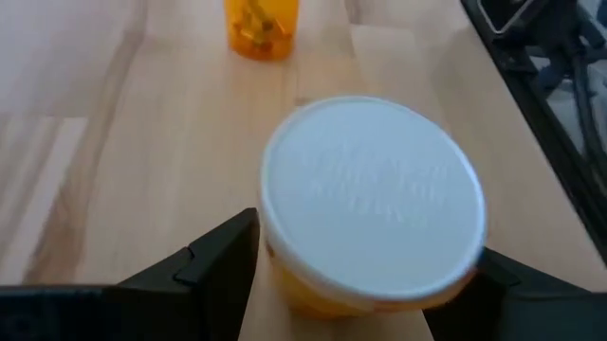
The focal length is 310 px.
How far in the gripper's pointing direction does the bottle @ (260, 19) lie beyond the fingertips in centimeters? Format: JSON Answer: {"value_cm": 7.9}
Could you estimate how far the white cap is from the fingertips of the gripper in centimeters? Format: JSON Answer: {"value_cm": 4.9}
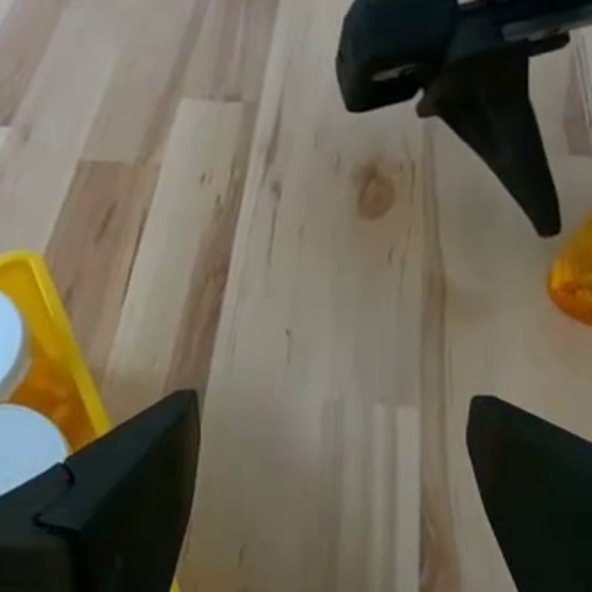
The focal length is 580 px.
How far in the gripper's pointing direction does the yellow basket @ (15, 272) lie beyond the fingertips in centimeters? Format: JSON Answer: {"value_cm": 10.1}
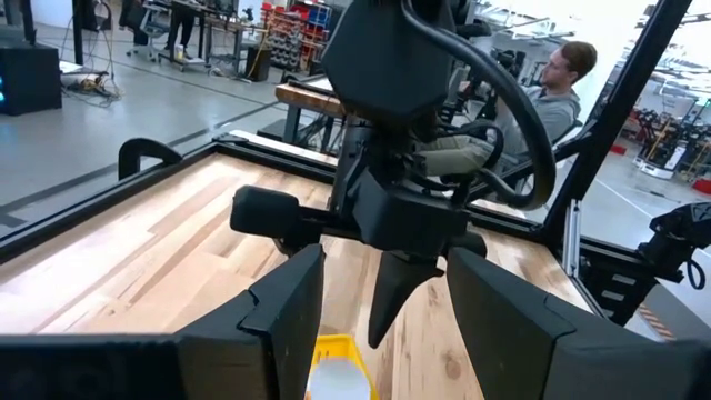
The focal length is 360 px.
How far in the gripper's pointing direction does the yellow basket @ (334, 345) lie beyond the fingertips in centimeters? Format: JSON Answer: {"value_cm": 15.4}
